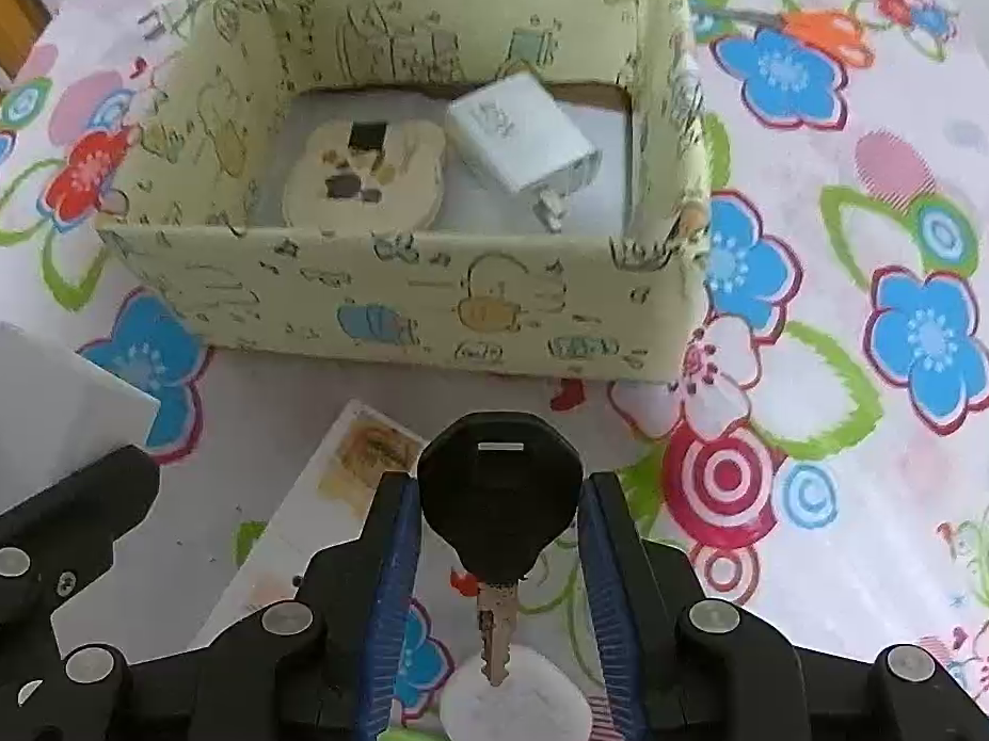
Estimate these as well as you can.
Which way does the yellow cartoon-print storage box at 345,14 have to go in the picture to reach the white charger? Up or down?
down
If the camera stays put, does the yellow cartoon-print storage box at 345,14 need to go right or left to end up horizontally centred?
right
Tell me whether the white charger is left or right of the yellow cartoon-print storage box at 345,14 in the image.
right
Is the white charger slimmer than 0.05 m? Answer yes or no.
no
